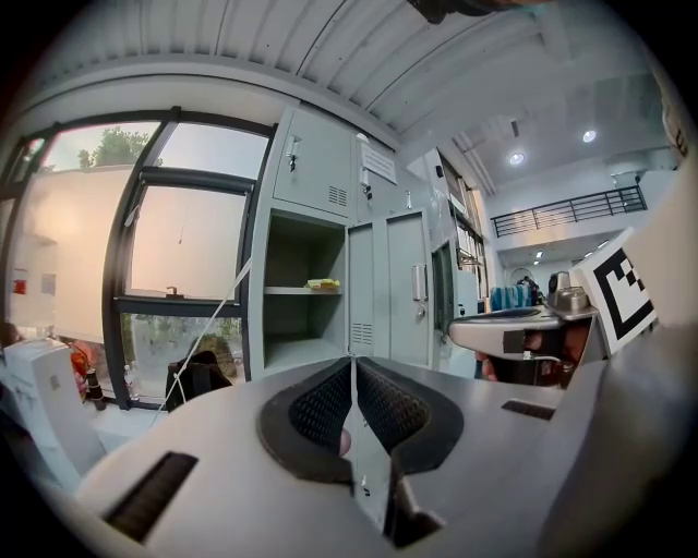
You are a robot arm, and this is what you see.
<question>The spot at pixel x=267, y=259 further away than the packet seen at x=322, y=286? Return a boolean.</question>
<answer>True</answer>
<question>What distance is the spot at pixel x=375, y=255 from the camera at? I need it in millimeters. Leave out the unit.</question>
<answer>458</answer>
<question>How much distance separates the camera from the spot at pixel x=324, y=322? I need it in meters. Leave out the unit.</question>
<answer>0.652</answer>
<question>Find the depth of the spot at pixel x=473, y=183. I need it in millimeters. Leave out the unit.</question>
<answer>4351</answer>
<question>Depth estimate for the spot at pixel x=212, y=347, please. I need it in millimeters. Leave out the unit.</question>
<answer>795</answer>
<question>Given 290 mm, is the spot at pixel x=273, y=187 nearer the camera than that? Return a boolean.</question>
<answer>False</answer>
